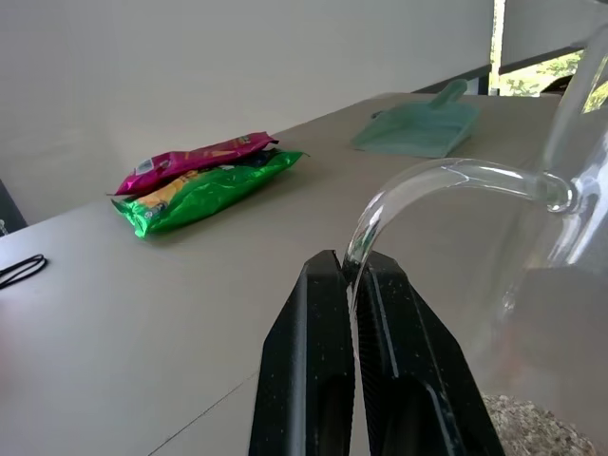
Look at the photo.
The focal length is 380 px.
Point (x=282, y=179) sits 0.44 meters from the camera.
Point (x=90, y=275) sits 0.32 meters from the camera.
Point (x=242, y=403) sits 0.18 meters from the camera.
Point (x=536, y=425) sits 0.14 meters from the camera.
